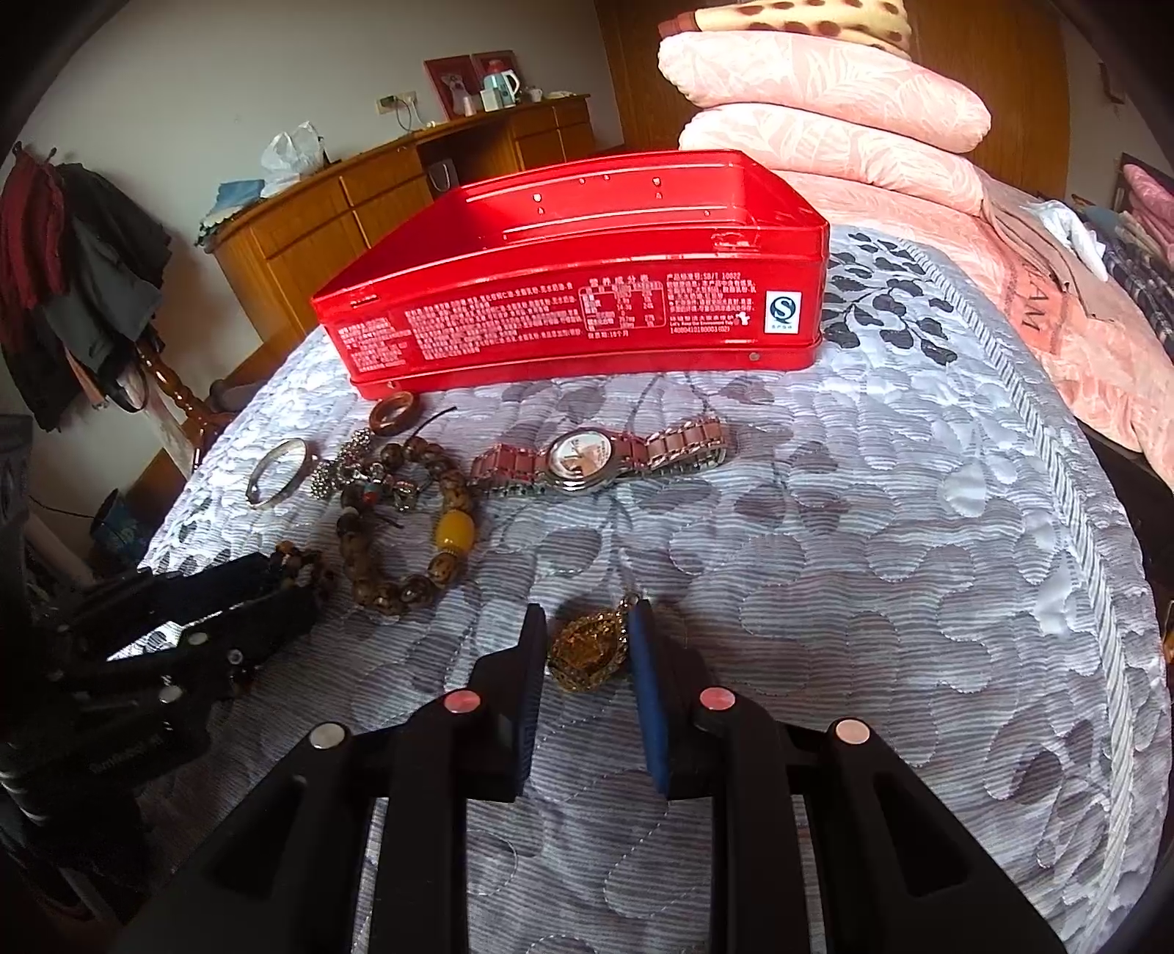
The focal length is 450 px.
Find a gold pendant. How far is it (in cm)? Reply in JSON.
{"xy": [588, 650], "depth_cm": 11.9}
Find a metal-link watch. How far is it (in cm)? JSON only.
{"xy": [588, 459], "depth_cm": 16.3}
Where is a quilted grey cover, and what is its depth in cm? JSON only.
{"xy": [910, 551], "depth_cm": 12.1}
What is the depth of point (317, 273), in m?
1.217
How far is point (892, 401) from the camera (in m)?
0.163
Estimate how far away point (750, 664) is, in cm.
11.3
